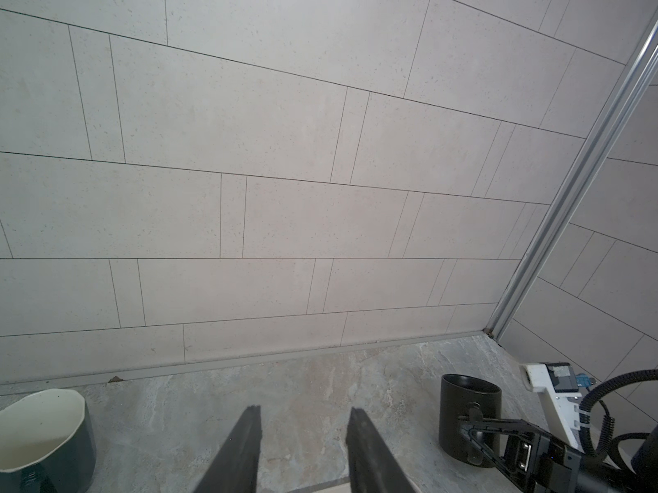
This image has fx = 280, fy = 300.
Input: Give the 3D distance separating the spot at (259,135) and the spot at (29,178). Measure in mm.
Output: Close to 293 millimetres.
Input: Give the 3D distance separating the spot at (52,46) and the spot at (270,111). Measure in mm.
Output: Close to 244 millimetres.
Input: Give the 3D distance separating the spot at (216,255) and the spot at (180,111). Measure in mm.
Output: Close to 203 millimetres.
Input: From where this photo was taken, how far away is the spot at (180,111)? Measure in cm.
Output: 35.1 centimetres from the camera.
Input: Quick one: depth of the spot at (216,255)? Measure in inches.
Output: It's roughly 17.5 inches from the lens.
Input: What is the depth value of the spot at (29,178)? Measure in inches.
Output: Depth: 12.3 inches.
